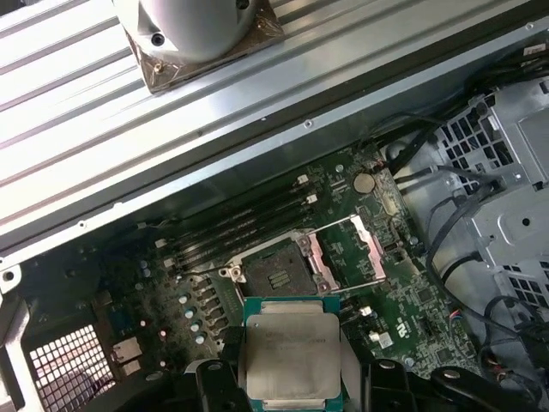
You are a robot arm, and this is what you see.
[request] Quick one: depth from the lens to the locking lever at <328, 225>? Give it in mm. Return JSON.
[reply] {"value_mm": 331}
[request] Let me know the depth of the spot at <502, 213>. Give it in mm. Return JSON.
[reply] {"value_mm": 250}
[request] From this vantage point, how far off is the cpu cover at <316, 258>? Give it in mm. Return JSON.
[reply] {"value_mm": 321}
